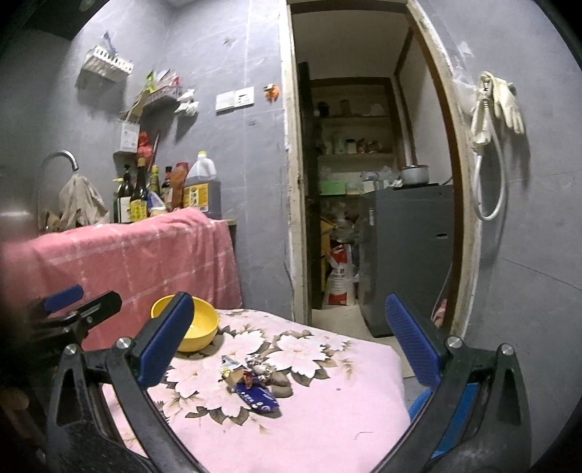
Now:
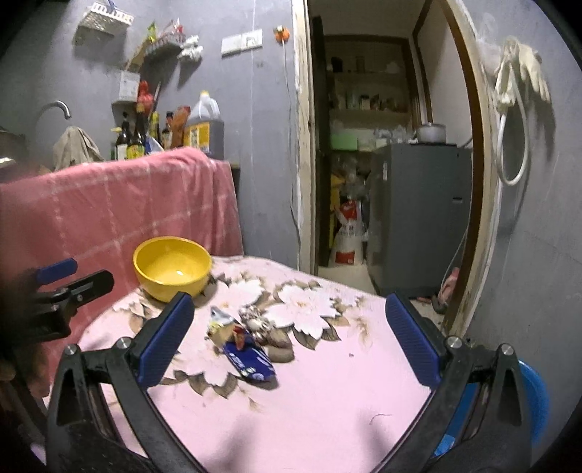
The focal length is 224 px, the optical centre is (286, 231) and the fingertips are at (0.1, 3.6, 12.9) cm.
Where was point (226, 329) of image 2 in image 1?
[236, 373]
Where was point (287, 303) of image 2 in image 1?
[285, 350]
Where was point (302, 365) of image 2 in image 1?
[299, 398]
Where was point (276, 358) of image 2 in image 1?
[278, 394]
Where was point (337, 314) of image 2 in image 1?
[326, 358]
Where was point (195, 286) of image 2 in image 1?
[206, 338]
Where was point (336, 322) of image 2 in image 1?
[326, 364]
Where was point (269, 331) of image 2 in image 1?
[271, 373]
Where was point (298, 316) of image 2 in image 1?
[294, 360]
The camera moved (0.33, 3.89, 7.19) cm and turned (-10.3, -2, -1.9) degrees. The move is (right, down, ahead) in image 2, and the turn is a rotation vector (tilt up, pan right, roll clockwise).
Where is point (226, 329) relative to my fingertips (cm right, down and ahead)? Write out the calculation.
In image 1: (236, 373)
Lens distortion: too large to triangulate
Depth by eye: about 25.1 cm
Right of the camera: about -7.5 cm
Down from the camera: about 12.1 cm
From the fingertips = (right, down, depth) - fingertips = (-7.5, 12.1, 25.1) - (0.1, 3.6, 12.9) = (-7.6, 8.5, 12.2) cm
Would the fingertips close on that exact spot? no
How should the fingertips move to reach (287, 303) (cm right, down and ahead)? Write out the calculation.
In image 1: (285, 350)
Lens distortion: too large to triangulate
Depth by eye: about 32.5 cm
Right of the camera: about 0.1 cm
Down from the camera: about 10.8 cm
From the fingertips = (right, down, depth) - fingertips = (0.1, 10.8, 32.5) - (0.1, 3.6, 12.9) = (0.0, 7.2, 19.6) cm
Would the fingertips close on that exact spot? no
